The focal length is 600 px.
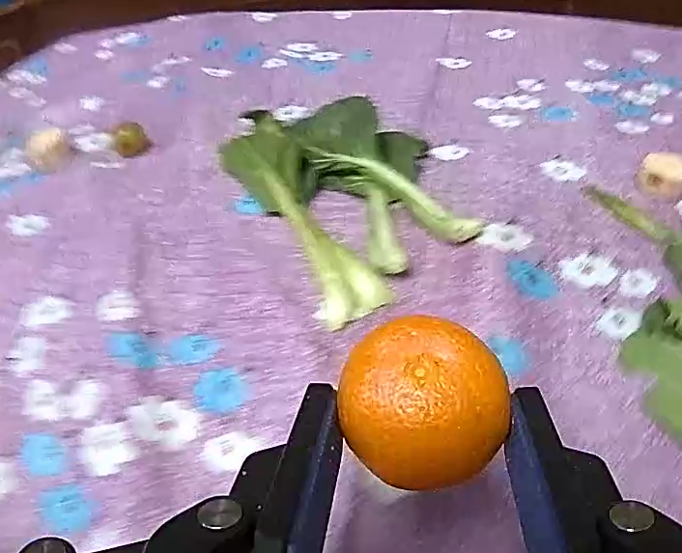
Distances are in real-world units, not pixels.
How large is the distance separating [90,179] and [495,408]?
0.329m

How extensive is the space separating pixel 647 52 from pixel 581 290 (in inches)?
14.03

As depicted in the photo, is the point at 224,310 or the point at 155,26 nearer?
the point at 224,310

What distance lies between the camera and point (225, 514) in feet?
0.270

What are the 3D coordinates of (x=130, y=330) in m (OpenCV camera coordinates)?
(-0.091, 0.024, 0.244)

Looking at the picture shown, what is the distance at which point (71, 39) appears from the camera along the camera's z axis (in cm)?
63.1

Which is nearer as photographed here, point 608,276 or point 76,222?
point 608,276

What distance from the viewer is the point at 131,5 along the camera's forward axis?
1.220 metres

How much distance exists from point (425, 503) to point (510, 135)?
25.6 cm

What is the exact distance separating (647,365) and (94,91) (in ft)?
1.590

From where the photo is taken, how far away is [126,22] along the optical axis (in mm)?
1254

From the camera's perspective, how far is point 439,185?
0.317m

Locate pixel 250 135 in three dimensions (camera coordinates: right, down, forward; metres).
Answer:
(-0.054, -0.082, 0.340)

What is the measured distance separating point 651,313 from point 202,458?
0.180 meters

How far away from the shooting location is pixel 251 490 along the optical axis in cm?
9.2

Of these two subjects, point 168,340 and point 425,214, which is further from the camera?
point 425,214

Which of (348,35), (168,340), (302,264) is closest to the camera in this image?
(168,340)

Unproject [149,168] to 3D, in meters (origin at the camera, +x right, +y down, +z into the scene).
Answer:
(-0.124, -0.067, 0.361)

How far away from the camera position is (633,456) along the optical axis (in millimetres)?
177

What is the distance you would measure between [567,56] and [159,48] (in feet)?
1.294

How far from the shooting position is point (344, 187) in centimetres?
31.3

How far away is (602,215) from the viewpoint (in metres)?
0.284

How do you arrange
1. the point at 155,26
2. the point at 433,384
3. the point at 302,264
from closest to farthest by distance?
the point at 433,384, the point at 302,264, the point at 155,26
